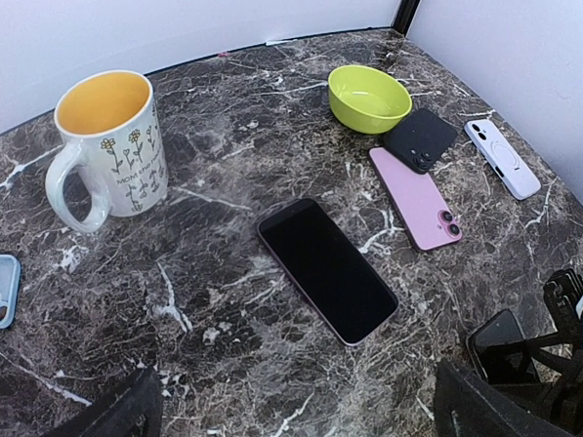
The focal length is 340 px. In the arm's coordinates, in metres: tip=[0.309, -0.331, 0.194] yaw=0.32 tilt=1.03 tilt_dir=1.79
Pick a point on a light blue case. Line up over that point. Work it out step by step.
Light blue case: at (2, 267)
Spot straight below the gripper: (259, 404)
Gap right in the picture ~ -0.272 m
Gap up in the picture ~ 0.088 m
Picture right, in the arm's axes = (cos(yaw), sin(yaw)) = (cos(0.32), sin(0.32)) = (0.949, 0.315)
Picture up, in the arm's axes = (-sin(yaw), cos(yaw)) = (-0.315, 0.949)
Move = gap right * picture right + gap up * picture up = -0.272 * (0.949, 0.315) + 0.088 * (-0.315, 0.949) = (-0.286, -0.002) m
New position = tip + move = (0.309, -0.331) + (-0.286, -0.002) = (0.023, -0.333) m
Distance to move = sqrt((-0.286)**2 + (-0.002)**2) = 0.286 m
Already lined up (within 0.02 m)? 0.286 >= 0.02, so no
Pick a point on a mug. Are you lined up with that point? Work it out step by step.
Mug: at (104, 117)
Spot straight below the gripper: (259, 404)
Gap right in the picture ~ -0.165 m
Gap up in the picture ~ 0.222 m
Picture right, in the arm's axes = (cos(yaw), sin(yaw)) = (cos(0.32), sin(0.32)) = (0.949, 0.315)
Picture up, in the arm's axes = (-sin(yaw), cos(yaw)) = (-0.315, 0.949)
Move = gap right * picture right + gap up * picture up = -0.165 * (0.949, 0.315) + 0.222 * (-0.315, 0.949) = (-0.227, 0.159) m
New position = tip + move = (0.309, -0.331) + (-0.227, 0.159) = (0.082, -0.172) m
Distance to move = sqrt((-0.227)**2 + 0.159**2) = 0.277 m
Lined up (within 0.02 m)? 0.277 >= 0.02, so no
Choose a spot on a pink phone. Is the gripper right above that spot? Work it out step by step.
Pink phone: at (430, 221)
Spot straight below the gripper: (259, 404)
Gap right in the picture ~ 0.183 m
Gap up in the picture ~ 0.184 m
Picture right, in the arm's axes = (cos(yaw), sin(yaw)) = (cos(0.32), sin(0.32)) = (0.949, 0.315)
Picture up, in the arm's axes = (-sin(yaw), cos(yaw)) = (-0.315, 0.949)
Move = gap right * picture right + gap up * picture up = 0.183 * (0.949, 0.315) + 0.184 * (-0.315, 0.949) = (0.116, 0.232) m
New position = tip + move = (0.309, -0.331) + (0.116, 0.232) = (0.425, -0.099) m
Distance to move = sqrt(0.116**2 + 0.232**2) = 0.259 m
Lined up (within 0.02 m)? 0.259 >= 0.02, so no
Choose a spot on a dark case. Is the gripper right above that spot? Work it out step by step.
Dark case: at (419, 140)
Spot straight below the gripper: (259, 404)
Gap right in the picture ~ 0.197 m
Gap up in the picture ~ 0.308 m
Picture right, in the arm's axes = (cos(yaw), sin(yaw)) = (cos(0.32), sin(0.32)) = (0.949, 0.315)
Picture up, in the arm's axes = (-sin(yaw), cos(yaw)) = (-0.315, 0.949)
Move = gap right * picture right + gap up * picture up = 0.197 * (0.949, 0.315) + 0.308 * (-0.315, 0.949) = (0.090, 0.354) m
New position = tip + move = (0.309, -0.331) + (0.090, 0.354) = (0.399, 0.023) m
Distance to move = sqrt(0.090**2 + 0.354**2) = 0.365 m
Lined up (within 0.02 m)? 0.365 >= 0.02, so no
